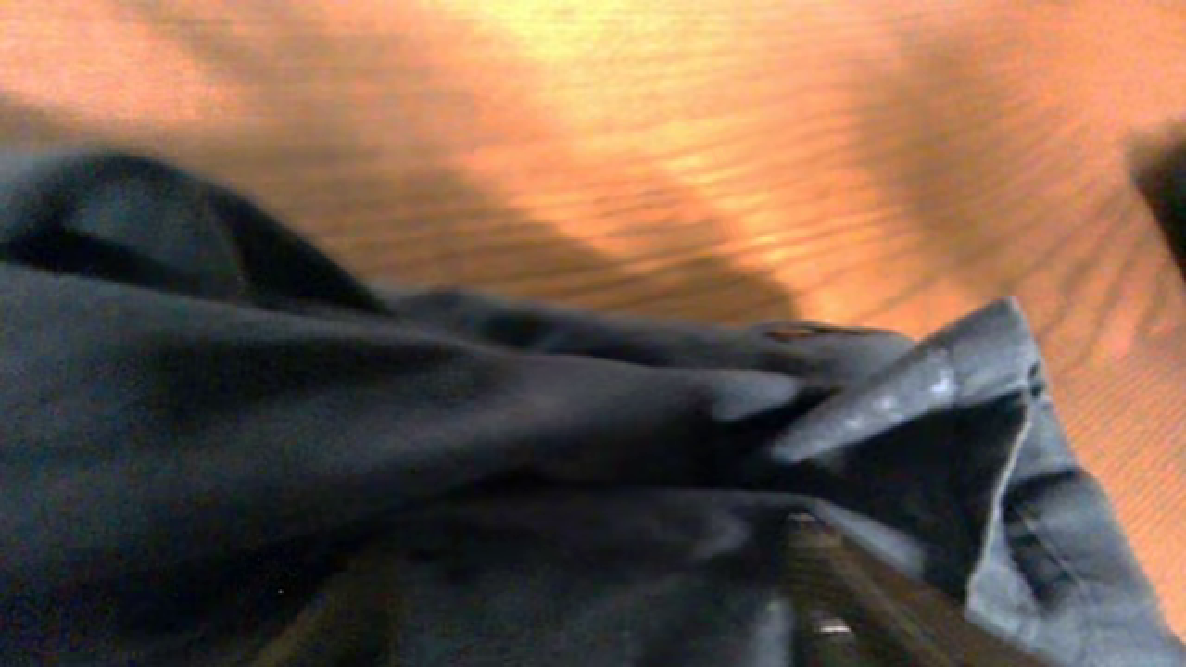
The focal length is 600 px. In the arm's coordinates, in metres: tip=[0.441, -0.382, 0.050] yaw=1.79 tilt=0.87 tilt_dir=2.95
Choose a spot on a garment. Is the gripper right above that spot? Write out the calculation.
Garment: at (479, 478)
Where the gripper would land: (527, 543)
Gap right in the image ≈ -0.011 m
Gap up in the image ≈ 0.013 m
Image right, in the arm's axes = (cos(yaw), sin(yaw)) = (cos(1.79), sin(1.79)) = (-0.217, 0.976)
Image up, in the arm's axes = (-sin(yaw), cos(yaw)) = (-0.976, -0.217)
Move = gap right × image right + gap up × image up = -0.011 × (-0.217, 0.976) + 0.013 × (-0.976, -0.217) = (-0.010, -0.014) m
Goal = tip + move = (0.441, -0.382) + (-0.010, -0.014) = (0.431, -0.396) m
Length of the move = √((-0.010)² + (-0.014)²) = 0.017 m
Lined up (within 0.02 m)? 0.017 < 0.02, so yes
